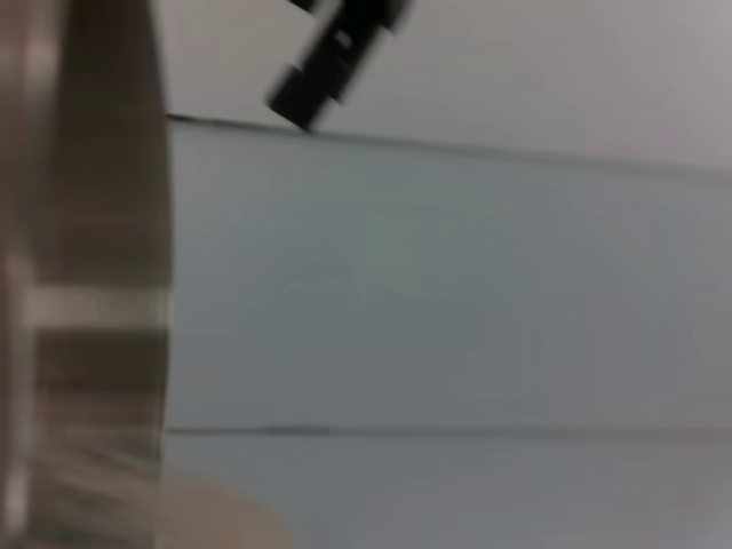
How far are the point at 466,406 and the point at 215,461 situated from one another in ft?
0.678

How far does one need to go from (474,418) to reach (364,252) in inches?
8.37

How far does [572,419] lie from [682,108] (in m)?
0.488

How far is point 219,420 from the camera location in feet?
1.738

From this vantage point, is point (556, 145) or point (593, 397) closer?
point (593, 397)

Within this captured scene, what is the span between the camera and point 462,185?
81.4cm

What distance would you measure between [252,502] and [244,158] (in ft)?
1.376

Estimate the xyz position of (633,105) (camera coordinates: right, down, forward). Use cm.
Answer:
(32.2, -21.2, 86.9)

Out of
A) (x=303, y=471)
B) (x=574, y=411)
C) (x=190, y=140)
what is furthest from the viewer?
(x=190, y=140)

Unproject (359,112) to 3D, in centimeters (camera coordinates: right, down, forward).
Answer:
(-1.7, -19.8, 83.8)

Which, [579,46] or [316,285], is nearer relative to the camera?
[316,285]

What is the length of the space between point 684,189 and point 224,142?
575mm

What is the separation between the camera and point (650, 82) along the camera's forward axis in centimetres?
85.0

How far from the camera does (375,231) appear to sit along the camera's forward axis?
727 mm

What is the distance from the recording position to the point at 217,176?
752 mm

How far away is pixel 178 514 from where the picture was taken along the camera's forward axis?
475 mm

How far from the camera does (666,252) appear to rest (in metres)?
0.799

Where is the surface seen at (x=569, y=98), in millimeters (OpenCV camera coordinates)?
(239, -217, 853)

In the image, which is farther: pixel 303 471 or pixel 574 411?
pixel 574 411

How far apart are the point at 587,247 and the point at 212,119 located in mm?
457

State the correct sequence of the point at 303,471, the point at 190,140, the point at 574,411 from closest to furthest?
the point at 303,471 → the point at 574,411 → the point at 190,140

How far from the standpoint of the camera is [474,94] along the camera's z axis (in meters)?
0.834

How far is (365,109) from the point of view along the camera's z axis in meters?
0.835
